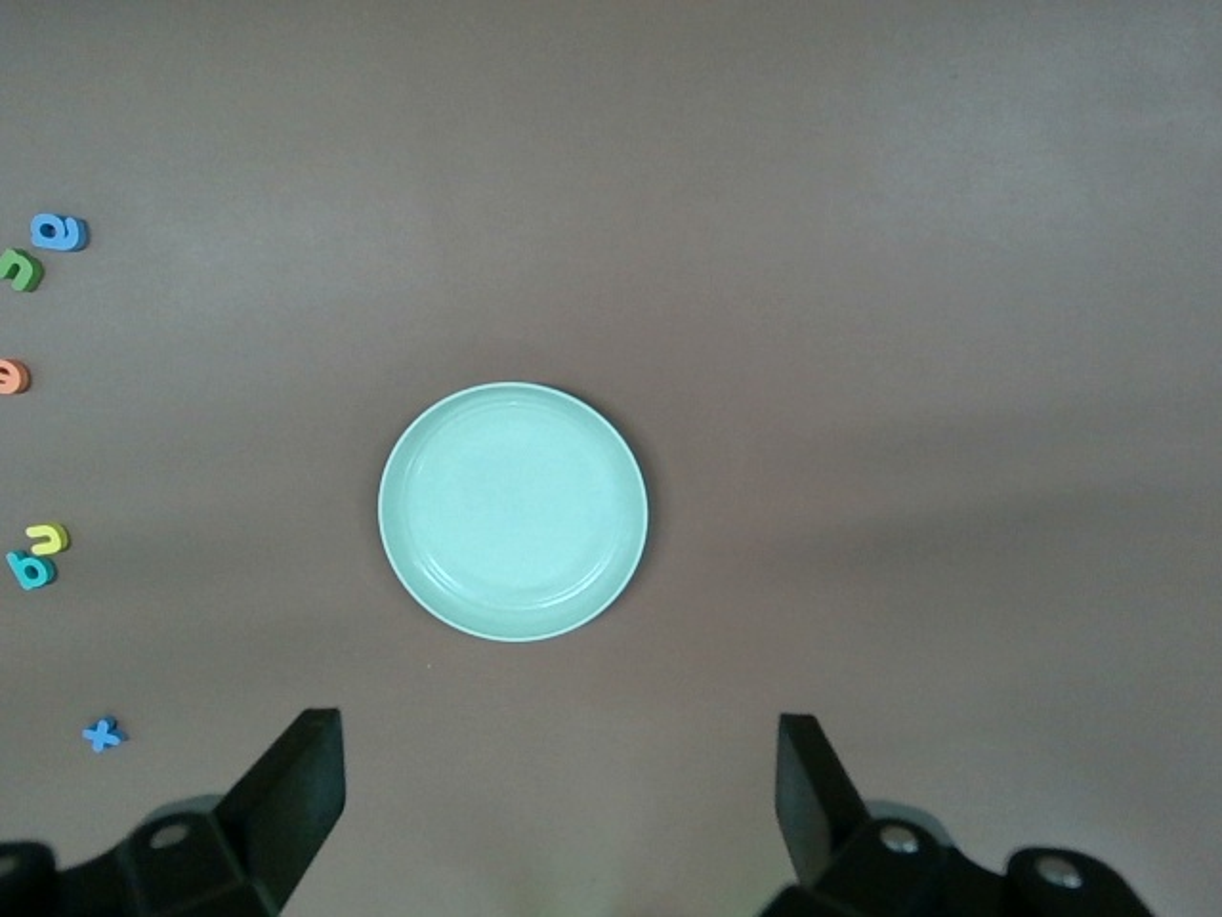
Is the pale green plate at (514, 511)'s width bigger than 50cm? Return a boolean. false
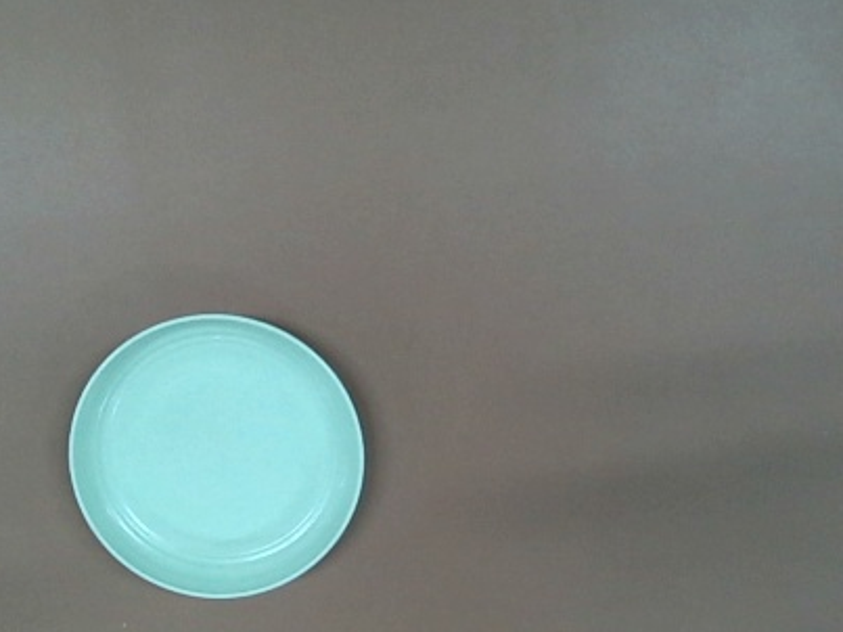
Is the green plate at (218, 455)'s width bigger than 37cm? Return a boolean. false
